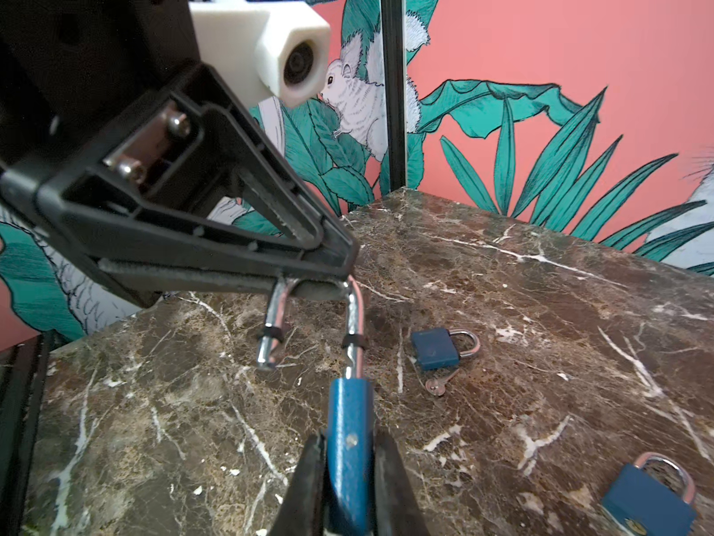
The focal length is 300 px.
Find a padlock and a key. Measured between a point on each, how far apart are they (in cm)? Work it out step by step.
Padlock: at (439, 354), depth ≈ 31.3 cm
Key: at (436, 387), depth ≈ 29.8 cm
Gap across the image ≈ 2.9 cm
Depth gap = 31.3 − 29.8 = 1.5 cm
Distance = √(gap across the image² + depth gap²) = √(2.9² + 1.5²) = 3.3 cm
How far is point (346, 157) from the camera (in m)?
0.669
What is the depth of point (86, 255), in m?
0.088
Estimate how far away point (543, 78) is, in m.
0.455
